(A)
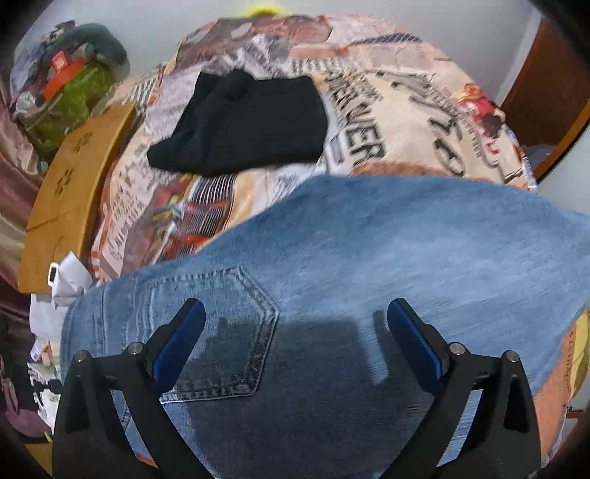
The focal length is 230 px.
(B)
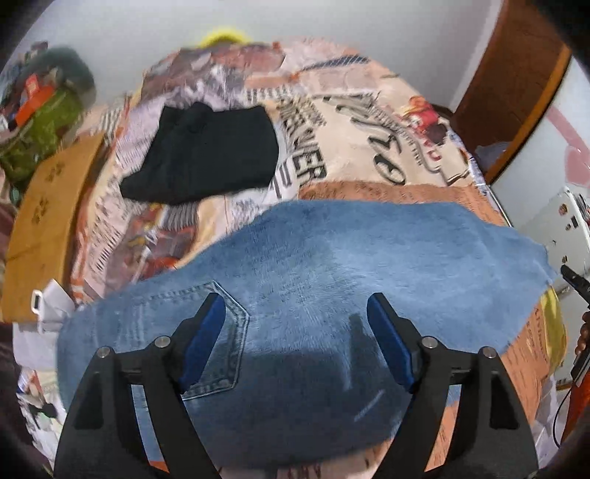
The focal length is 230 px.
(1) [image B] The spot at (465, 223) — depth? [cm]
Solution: 21.8 cm
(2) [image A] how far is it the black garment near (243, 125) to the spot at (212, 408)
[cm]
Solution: 34.6 cm
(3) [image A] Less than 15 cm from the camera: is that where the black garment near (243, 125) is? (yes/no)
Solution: No
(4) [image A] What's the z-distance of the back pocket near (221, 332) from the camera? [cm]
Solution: 14.9 cm
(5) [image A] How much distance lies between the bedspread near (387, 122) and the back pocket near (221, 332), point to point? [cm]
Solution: 28.9 cm
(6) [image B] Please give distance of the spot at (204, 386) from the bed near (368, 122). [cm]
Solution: 42.5 cm
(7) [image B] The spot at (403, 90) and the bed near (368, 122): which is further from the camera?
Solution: The spot at (403, 90)
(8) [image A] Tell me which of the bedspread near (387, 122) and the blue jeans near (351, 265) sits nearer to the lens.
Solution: The blue jeans
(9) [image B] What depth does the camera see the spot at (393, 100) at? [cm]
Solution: 45.5 cm
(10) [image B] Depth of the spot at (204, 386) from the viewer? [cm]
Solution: 14.0 cm
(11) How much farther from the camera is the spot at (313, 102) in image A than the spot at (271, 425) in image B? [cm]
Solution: 20.3 cm
